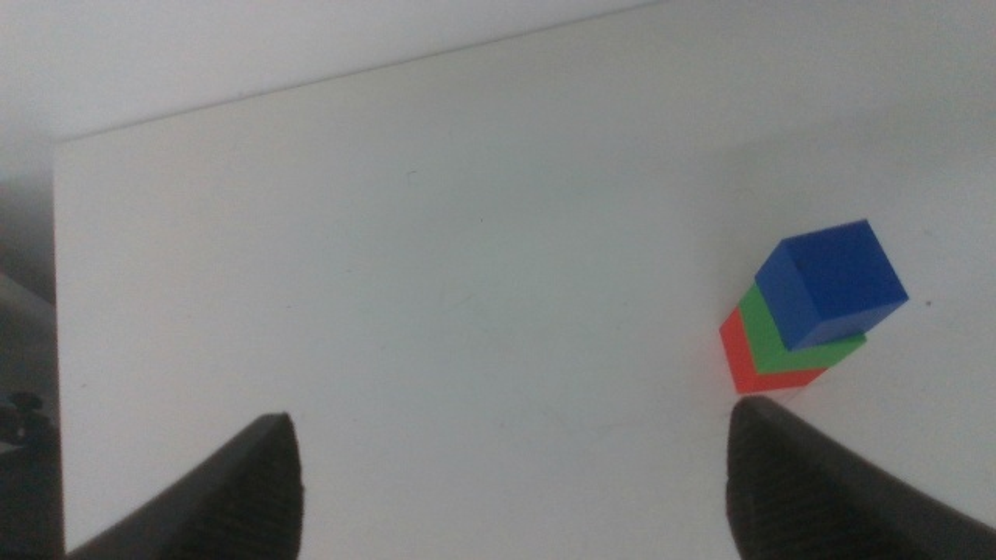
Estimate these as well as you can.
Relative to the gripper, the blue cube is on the right.
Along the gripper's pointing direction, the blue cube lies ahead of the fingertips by 24.2 centimetres.
